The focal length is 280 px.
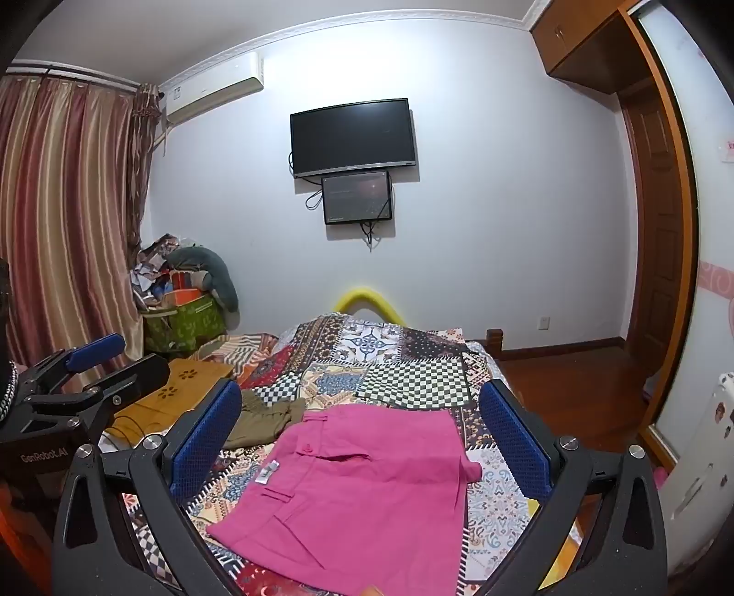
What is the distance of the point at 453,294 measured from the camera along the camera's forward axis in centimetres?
169.5

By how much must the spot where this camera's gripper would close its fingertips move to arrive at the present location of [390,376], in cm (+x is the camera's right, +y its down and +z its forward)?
(8.6, 16.1, 62.3)

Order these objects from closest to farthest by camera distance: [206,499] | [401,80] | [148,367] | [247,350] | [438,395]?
[148,367] → [206,499] → [438,395] → [247,350] → [401,80]

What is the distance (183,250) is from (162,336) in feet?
2.010

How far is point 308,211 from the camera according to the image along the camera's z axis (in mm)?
1681

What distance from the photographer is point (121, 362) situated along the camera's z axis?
51.72 inches

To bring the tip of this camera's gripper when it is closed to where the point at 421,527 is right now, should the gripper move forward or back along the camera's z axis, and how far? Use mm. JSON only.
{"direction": "forward", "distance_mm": 156}

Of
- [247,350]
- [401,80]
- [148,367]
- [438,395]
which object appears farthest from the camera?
[401,80]

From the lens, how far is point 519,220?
1.500 metres

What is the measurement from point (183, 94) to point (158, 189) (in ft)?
2.667

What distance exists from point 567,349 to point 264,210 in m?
2.358

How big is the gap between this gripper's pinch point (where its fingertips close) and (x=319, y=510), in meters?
0.294

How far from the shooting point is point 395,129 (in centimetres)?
140.5

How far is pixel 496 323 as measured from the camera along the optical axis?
171.1cm

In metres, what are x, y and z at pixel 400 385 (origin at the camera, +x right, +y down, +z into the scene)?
(0.111, 0.212, 0.709)

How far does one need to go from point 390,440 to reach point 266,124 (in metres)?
1.924

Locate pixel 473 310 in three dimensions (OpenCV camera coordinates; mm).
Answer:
(734, 39, 1705)

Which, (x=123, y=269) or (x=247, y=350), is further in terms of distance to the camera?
(x=123, y=269)

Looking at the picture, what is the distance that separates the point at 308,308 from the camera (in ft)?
6.055

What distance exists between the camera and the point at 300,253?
1758mm

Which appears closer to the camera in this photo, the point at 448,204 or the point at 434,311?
the point at 448,204

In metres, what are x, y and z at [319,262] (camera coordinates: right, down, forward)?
(-0.241, -0.261, 1.757)

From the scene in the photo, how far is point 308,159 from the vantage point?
4.984 ft

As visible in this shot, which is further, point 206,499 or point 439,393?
point 439,393

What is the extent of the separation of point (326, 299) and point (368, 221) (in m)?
0.562

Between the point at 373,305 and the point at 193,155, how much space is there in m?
1.763

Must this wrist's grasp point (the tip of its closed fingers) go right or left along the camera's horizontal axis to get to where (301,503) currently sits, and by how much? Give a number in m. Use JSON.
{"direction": "left", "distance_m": 0.078}
